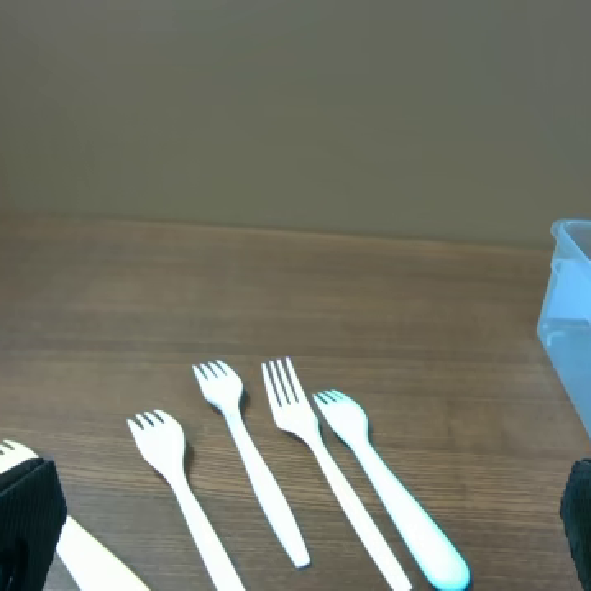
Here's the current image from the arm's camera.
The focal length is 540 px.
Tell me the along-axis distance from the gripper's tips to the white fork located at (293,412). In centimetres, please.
21.3 centimetres

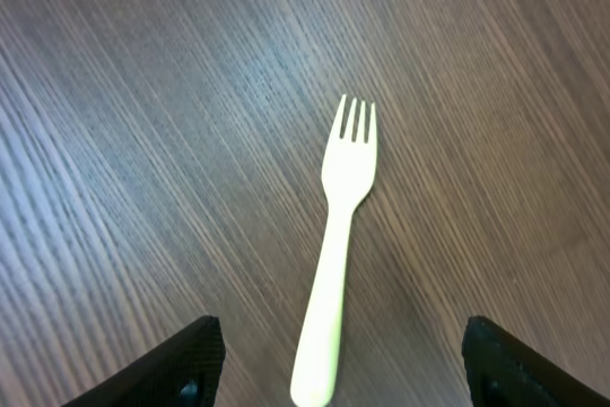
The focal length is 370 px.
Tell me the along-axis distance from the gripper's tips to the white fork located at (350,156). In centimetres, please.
10.0 centimetres

